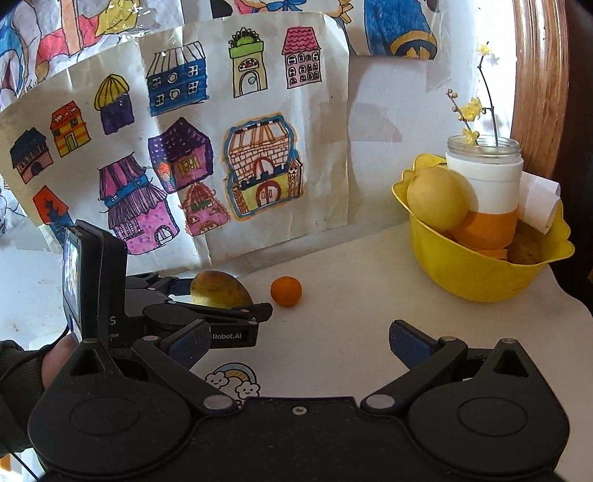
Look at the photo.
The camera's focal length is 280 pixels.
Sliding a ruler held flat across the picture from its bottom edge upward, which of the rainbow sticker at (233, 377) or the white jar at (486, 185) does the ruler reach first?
the rainbow sticker
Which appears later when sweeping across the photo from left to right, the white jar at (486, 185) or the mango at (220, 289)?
the white jar
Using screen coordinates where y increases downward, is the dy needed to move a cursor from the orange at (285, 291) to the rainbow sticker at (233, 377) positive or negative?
positive
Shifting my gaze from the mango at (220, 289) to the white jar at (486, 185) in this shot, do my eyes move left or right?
right
